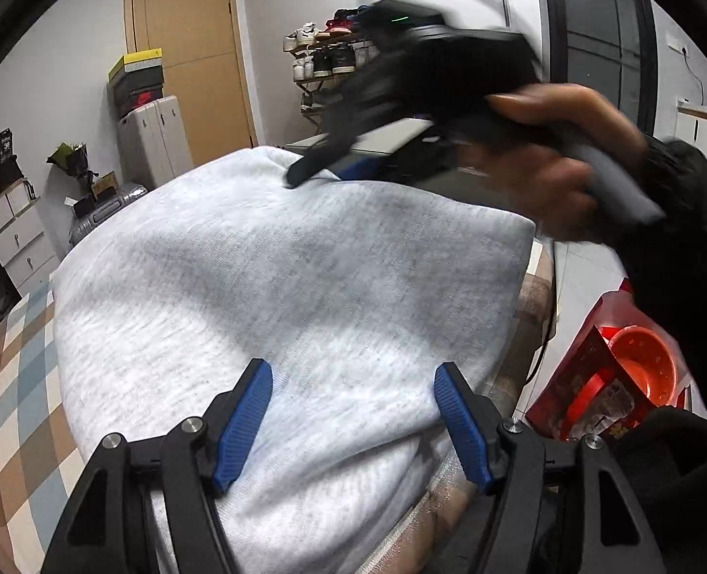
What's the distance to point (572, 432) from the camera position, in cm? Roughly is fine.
35 centimeters
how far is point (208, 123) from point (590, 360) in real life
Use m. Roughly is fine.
2.57 meters
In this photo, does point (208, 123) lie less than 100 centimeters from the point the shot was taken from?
No
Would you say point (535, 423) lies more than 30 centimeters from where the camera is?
Yes
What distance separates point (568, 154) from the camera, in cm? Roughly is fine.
10 centimeters
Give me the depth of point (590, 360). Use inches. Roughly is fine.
14 inches
